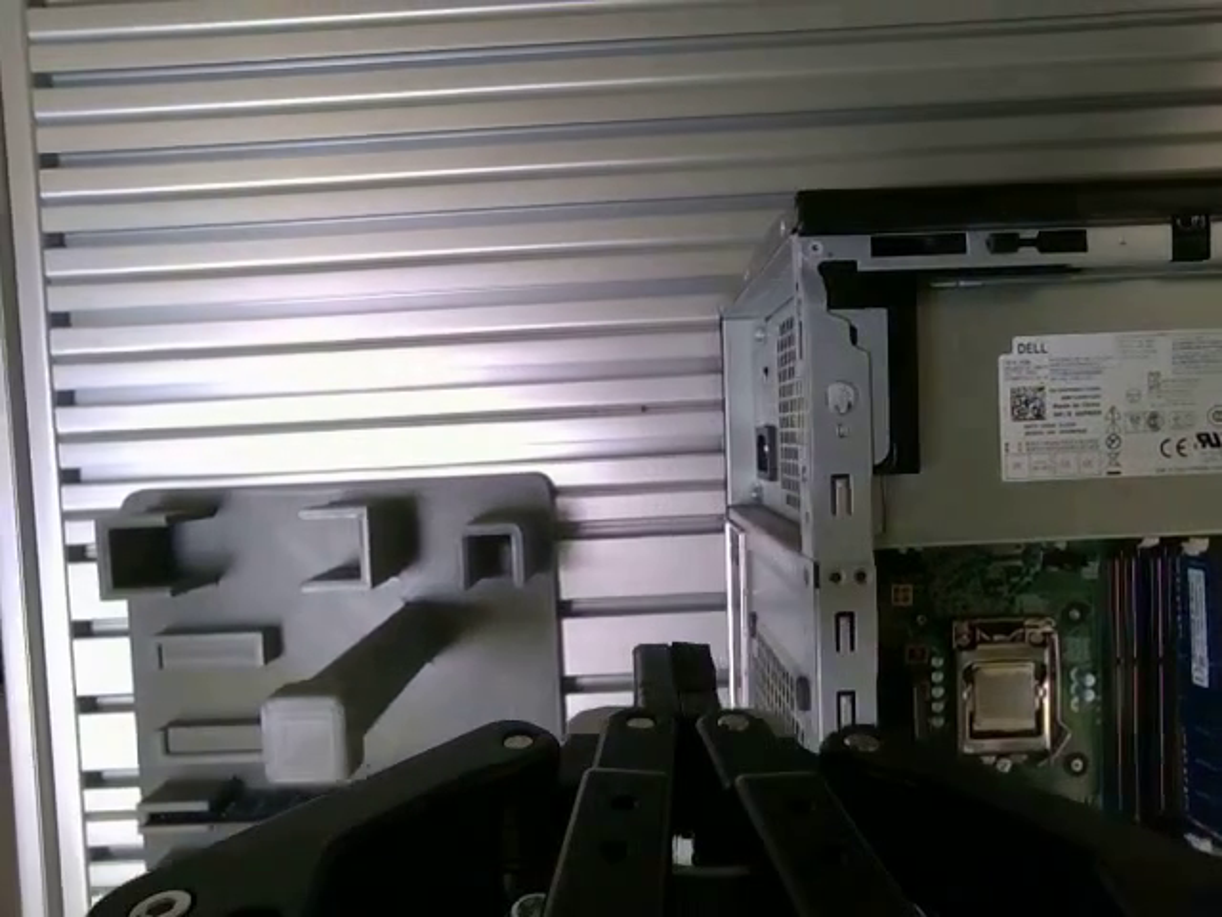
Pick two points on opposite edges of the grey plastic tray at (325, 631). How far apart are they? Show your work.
Real size ~ 21.8 cm
Opposite edges: (134, 679), (555, 607)
Apparent size = sqrt((555 - 134)**2 + (679 - 607)**2) = 427 px
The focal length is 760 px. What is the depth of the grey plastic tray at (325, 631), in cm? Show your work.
Depth = focal length * real size / apparent size = 760 * 21.8 / 427 = 38.8 cm
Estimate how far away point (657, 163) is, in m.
0.368
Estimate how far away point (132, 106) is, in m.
0.375
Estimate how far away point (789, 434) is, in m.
0.288
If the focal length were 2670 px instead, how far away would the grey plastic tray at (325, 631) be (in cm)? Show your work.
Depth = focal length * real size / apparent size = 2670 * 21.8 / 427 = 136.3 cm
